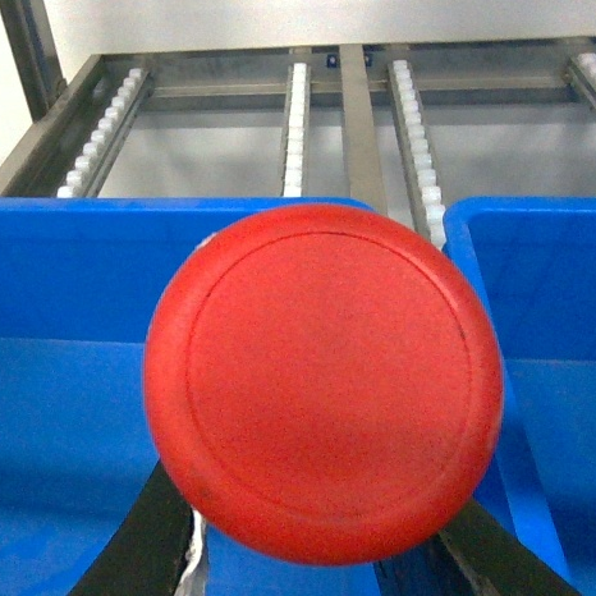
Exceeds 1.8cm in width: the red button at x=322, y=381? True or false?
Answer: true
